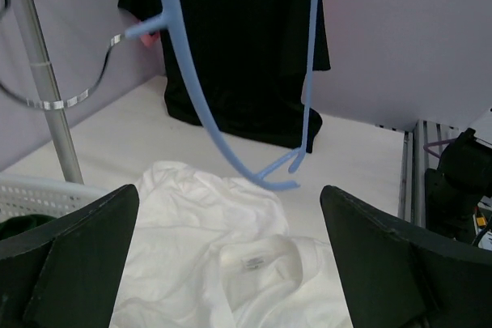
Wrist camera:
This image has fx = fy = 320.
State the lateral offset of the basket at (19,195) with respect to the gripper tips.
Answer:
0.303 meters left.
What is the fingertip distance to the white t-shirt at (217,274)?
Answer:
0.277 meters.
how far forward must the claw go to be level with the basket
Answer:
0.156 meters.
